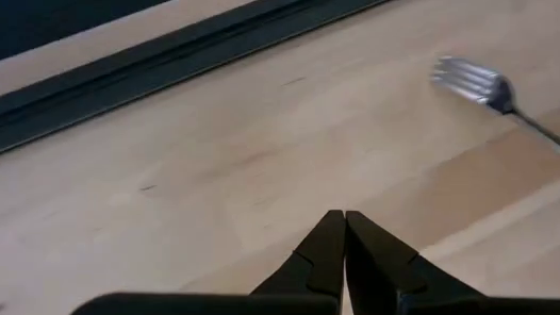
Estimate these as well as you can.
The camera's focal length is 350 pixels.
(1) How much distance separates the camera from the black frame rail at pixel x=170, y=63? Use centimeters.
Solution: Approximately 17.0 centimetres.
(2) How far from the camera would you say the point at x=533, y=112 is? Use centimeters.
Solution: About 21.2 centimetres from the camera.
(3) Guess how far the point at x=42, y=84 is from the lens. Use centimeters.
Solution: It's roughly 16.4 centimetres from the lens.
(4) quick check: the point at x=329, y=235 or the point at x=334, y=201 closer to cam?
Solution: I'd say the point at x=329, y=235.
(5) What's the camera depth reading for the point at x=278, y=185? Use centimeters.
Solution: Roughly 19.3 centimetres.
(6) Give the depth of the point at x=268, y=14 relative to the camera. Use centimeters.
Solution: 17.2 centimetres, roughly.
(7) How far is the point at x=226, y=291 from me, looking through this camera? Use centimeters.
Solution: It's about 19.4 centimetres away.
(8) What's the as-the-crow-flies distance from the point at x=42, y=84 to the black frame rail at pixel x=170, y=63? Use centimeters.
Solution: Best guess: 5.8 centimetres.
